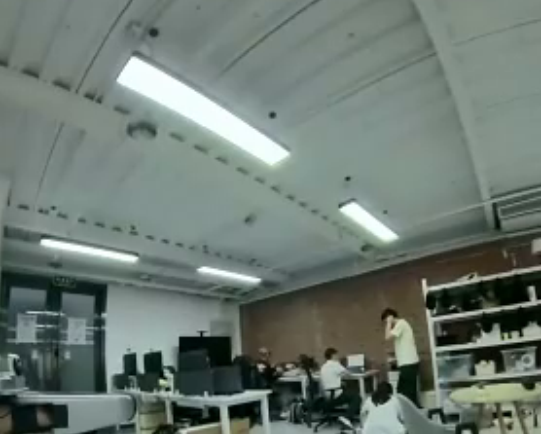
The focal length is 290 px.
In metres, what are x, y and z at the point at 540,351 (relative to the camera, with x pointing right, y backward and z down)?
(3.166, -2.319, 1.376)

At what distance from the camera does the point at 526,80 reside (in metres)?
1.77

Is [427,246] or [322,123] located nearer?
[322,123]

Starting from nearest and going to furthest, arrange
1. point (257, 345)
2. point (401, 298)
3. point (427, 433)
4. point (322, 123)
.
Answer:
1. point (427, 433)
2. point (322, 123)
3. point (401, 298)
4. point (257, 345)

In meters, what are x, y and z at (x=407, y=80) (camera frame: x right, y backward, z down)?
(0.929, -2.021, -1.034)

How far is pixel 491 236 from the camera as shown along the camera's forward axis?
144.37 inches

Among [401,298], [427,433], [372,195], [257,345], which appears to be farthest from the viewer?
[257,345]

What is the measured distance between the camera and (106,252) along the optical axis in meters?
3.51

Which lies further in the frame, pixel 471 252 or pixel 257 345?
pixel 257 345

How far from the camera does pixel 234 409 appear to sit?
285.7 centimetres

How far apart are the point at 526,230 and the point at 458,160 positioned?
1.94 metres

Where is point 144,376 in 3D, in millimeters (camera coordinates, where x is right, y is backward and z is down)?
(-1739, -3429, 1964)

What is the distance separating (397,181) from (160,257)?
3.78 metres

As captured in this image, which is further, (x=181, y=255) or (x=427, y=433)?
(x=181, y=255)

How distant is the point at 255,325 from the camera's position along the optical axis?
20.320 ft

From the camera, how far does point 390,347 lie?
4051mm

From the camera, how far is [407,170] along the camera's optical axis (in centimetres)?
295.6

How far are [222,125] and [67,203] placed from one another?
2.43 meters

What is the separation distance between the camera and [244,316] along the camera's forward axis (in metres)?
6.56

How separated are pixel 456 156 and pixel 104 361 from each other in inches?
235.44

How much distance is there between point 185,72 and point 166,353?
4970mm

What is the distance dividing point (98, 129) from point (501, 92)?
3.00 meters

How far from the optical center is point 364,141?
8.628 feet
